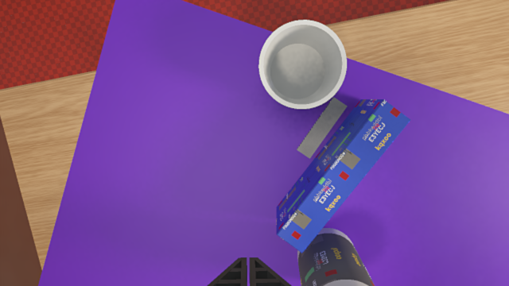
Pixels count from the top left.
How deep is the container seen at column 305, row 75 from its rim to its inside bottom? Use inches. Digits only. 3
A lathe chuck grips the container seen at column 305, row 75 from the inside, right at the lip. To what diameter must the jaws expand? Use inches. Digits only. 3
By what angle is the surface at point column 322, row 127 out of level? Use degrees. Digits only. 0
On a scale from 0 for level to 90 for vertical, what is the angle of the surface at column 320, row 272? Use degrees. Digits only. 90
